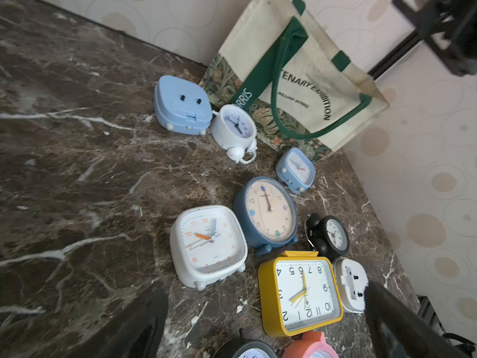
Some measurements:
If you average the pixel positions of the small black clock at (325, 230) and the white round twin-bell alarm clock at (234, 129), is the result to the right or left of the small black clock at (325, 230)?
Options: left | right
left
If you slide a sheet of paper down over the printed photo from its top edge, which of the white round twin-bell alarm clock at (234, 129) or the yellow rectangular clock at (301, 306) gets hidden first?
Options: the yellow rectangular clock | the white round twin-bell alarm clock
the white round twin-bell alarm clock
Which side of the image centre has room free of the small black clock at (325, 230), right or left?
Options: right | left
left
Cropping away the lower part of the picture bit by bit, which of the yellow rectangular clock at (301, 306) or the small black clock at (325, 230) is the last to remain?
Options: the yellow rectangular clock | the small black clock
the small black clock
